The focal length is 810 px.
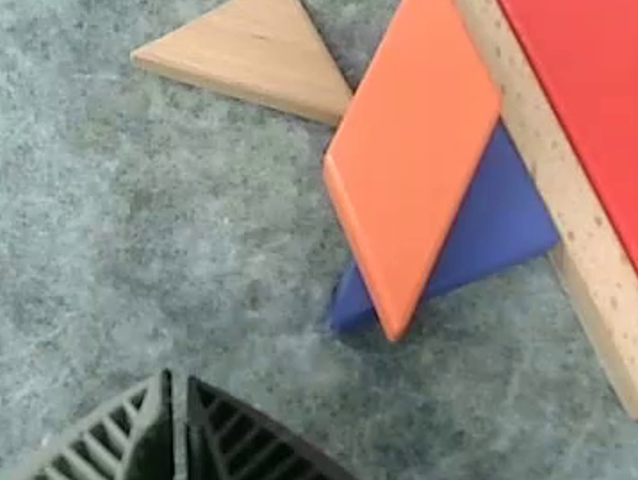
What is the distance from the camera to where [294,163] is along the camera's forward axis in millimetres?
146

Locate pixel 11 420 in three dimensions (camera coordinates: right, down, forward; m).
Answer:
(-0.051, 0.030, 0.130)

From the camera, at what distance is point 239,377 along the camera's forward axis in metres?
0.137

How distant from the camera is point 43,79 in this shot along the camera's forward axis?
14.4 cm

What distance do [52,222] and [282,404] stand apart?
51mm

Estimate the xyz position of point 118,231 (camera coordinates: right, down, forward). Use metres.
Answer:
(-0.035, -0.002, 0.140)

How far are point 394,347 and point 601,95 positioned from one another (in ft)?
0.190

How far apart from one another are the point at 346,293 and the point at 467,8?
2.27 inches

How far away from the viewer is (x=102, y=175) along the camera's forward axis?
142 mm

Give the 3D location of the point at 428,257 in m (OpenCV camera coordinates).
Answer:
(0.016, 0.003, 0.123)

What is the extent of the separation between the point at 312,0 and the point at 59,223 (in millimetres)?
61

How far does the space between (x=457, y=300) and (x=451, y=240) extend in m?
0.013

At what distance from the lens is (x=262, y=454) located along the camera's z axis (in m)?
0.104

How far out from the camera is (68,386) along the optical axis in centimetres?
13.3

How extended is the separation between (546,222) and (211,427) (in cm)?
6.7

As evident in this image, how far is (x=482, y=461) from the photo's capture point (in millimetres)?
140

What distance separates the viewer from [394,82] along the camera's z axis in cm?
13.1

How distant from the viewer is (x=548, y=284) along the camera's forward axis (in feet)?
0.483
